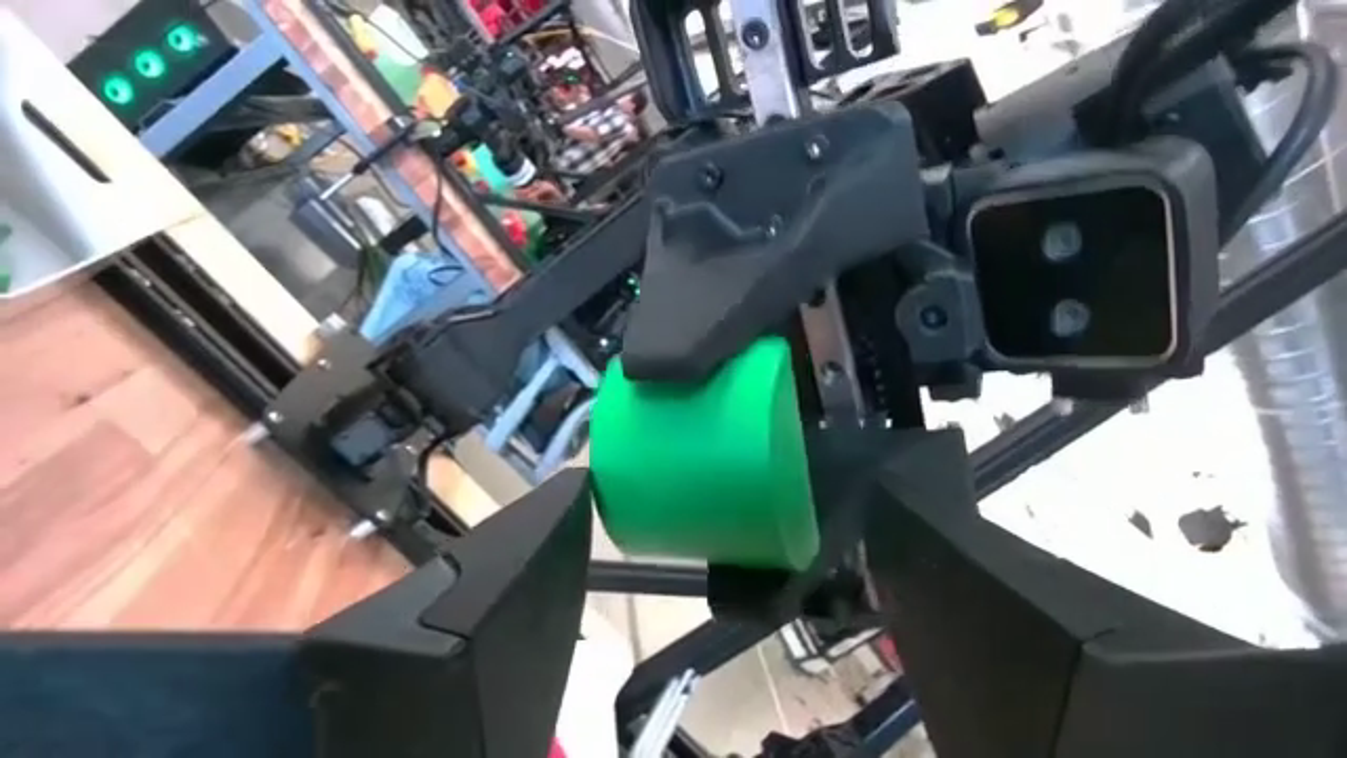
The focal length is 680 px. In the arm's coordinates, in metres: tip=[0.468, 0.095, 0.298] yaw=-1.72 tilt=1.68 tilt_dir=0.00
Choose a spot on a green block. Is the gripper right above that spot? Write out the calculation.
Green block: at (706, 455)
Spot straight below the gripper: (661, 561)
Offset right in the image ~ -0.010 m (as if seen from straight overhead; perspective puts the point's pixel right of the landing spot)
Offset up in the image ~ -0.003 m
Image right, in the arm's axes = (cos(yaw), sin(yaw)) = (cos(-1.72), sin(-1.72)) = (-0.149, -0.989)
Image up, in the arm's axes = (-sin(yaw), cos(yaw)) = (0.989, -0.149)
Move = offset right * image right + offset up * image up = -0.010 * (-0.149, -0.989) + (-0.003) * (0.989, -0.149) = (-0.001, 0.010) m
Target = tip + move = (0.468, 0.095) + (-0.001, 0.010) = (0.467, 0.105) m
Length of the move = sqrt((-0.001)**2 + 0.010**2) = 0.010 m
Lined up (within 0.02 m)? 0.010 < 0.02, so yes
